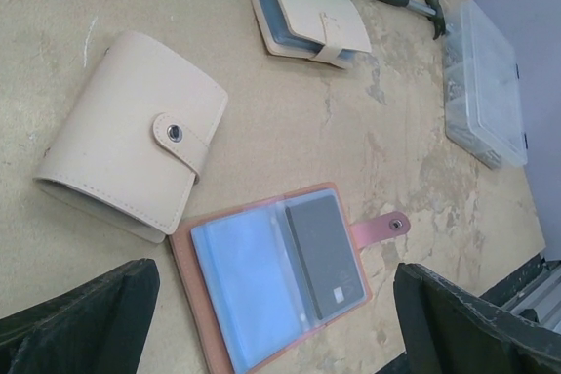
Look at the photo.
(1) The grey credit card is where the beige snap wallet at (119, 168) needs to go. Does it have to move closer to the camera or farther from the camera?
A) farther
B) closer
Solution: A
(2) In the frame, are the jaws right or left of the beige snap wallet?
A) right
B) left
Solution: A
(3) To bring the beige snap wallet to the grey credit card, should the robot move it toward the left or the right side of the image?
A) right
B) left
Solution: A
